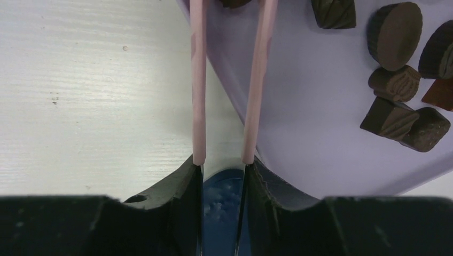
Cutting the print down the middle and keeping only the right piece, would you still have most of the lilac tray seen at (x=330, y=158)?
A. no
B. yes
B. yes
Splitting the image down the middle, would the right piece hold more or less of the lilac tray seen at (x=330, y=158) than the left piece?
A. less
B. more
B. more
